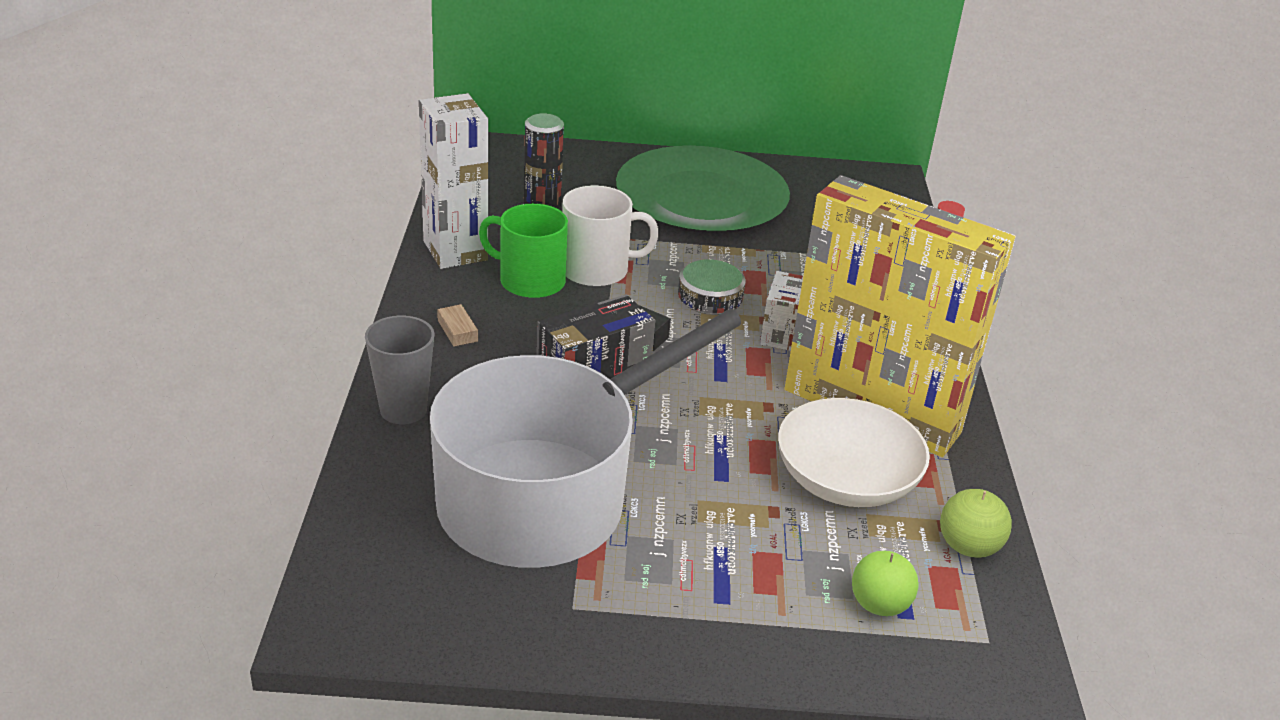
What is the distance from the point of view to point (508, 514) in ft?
4.062

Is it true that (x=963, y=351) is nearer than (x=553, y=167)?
Yes

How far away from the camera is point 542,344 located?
4.918 ft

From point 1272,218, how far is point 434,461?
3005 millimetres

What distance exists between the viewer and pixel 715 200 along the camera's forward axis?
189.4cm

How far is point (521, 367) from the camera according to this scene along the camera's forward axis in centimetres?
137.5

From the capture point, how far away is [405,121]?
3660 mm

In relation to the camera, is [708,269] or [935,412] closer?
[935,412]

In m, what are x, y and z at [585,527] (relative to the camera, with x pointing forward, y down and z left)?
(1.274, 0.164, 0.053)

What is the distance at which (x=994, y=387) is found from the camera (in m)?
2.827

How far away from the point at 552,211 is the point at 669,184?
0.984ft

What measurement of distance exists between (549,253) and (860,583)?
0.617 m

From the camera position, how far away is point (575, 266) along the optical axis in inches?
66.46

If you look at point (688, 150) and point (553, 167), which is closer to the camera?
point (553, 167)

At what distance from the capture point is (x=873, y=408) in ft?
4.773

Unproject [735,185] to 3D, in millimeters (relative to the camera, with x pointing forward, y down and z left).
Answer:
(1935, -259, -142)

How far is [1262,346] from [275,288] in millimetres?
2279
